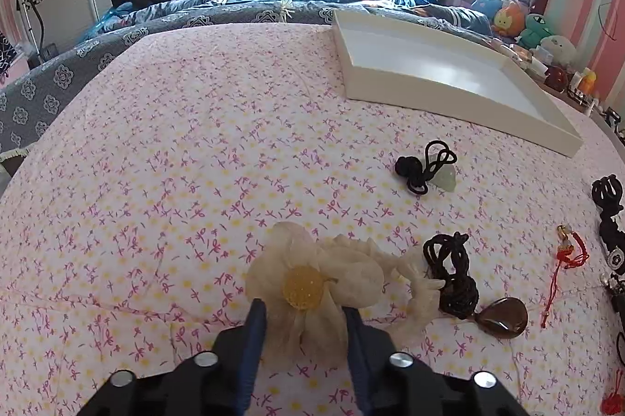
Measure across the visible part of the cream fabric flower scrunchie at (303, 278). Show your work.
Physical size ≈ 5.8 cm
Opposite edges: (330, 361), (352, 240)
Apparent size = √((352 − 330)² + (361 − 240)²) = 123 px
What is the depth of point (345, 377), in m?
0.118
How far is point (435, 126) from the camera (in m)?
0.224
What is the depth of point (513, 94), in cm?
30.6
